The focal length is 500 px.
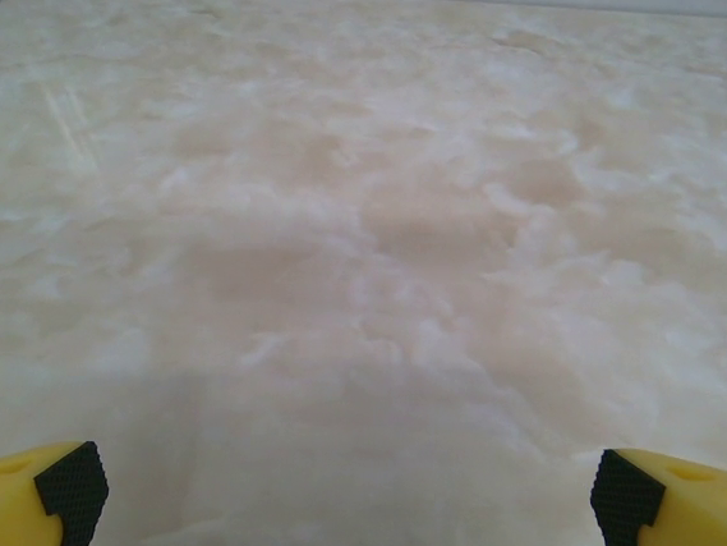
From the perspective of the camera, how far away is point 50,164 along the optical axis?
242 millimetres

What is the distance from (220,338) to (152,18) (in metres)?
0.27

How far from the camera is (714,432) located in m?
0.17

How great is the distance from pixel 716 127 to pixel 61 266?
34.4cm

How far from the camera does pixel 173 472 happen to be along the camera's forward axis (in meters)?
0.15

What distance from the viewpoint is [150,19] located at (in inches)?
13.44

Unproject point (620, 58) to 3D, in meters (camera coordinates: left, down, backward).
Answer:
(-0.167, -0.140, -0.335)

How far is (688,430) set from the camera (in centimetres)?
17.2

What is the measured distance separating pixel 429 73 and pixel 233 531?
27.2 centimetres

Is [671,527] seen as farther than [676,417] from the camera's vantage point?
No

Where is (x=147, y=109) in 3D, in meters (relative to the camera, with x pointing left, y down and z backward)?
(0.120, -0.091, -0.275)

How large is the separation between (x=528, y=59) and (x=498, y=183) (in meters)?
0.13

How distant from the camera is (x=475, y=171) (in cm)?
25.4

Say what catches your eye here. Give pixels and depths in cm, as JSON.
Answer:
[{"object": "beige marbled table", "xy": [366, 233], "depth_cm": 22.3}]

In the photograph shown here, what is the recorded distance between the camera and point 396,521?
14.8 centimetres

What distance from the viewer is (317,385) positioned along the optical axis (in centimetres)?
17.5

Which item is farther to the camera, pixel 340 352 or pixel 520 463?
pixel 340 352
